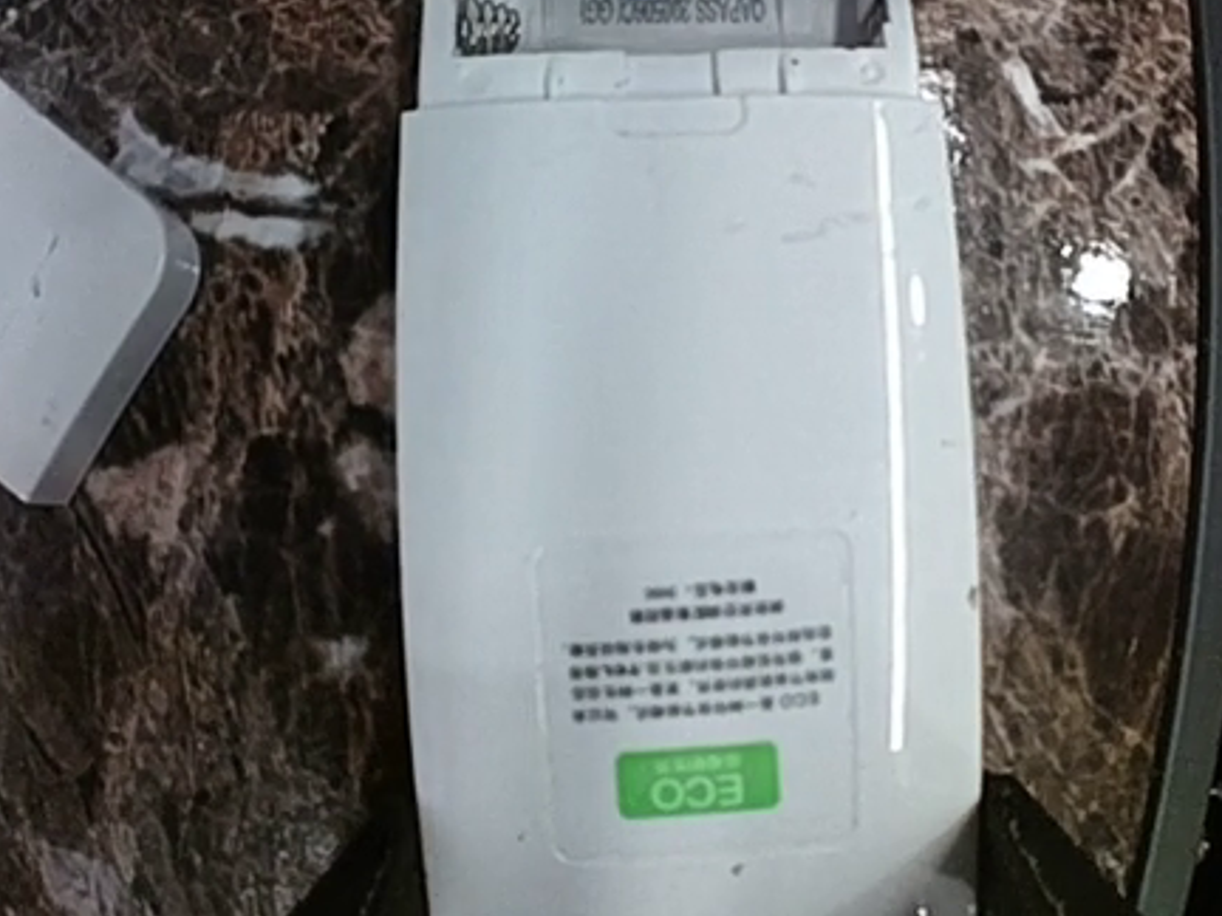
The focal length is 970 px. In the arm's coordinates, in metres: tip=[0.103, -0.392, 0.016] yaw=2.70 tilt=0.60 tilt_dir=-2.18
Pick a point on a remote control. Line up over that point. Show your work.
Remote control: pixel (683, 487)
Going straight down, the gripper lands at: (709, 834)
Gap right in the image ≈ -0.004 m
Gap up in the image ≈ 0.038 m
Image right, in the arm's axes = (cos(yaw), sin(yaw)) = (cos(2.70), sin(2.70)) = (-0.904, 0.427)
Image up, in the arm's axes = (-sin(yaw), cos(yaw)) = (-0.427, -0.904)
Move = gap right · image right + gap up · image up = -0.004 · (-0.904, 0.427) + 0.038 · (-0.427, -0.904) = (-0.013, -0.036) m
Goal = tip + move = (0.103, -0.392) + (-0.013, -0.036) = (0.090, -0.428) m
Length of the move = √((-0.013)² + (-0.036)²) = 0.038 m
Lined up already (within 0.02 m)? 0.038 ≥ 0.02, so no
